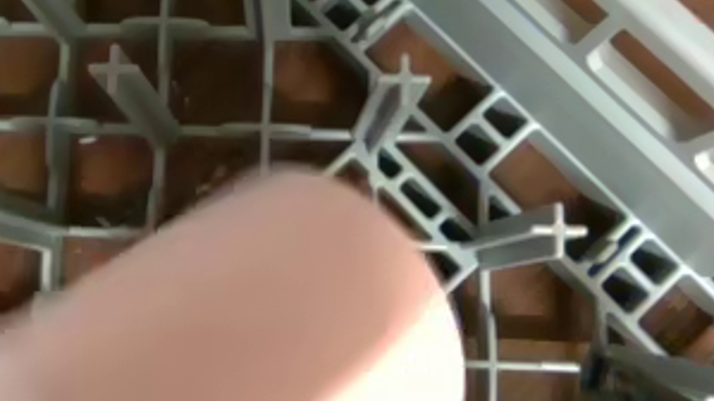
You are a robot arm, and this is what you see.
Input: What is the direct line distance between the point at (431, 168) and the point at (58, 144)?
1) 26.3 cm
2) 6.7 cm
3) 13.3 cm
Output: 3
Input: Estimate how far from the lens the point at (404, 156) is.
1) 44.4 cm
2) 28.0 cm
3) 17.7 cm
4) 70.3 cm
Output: 2
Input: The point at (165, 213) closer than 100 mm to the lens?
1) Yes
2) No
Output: 2
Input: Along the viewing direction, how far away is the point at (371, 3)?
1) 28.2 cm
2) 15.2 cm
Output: 1
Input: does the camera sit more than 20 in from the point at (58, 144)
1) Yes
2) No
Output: 2
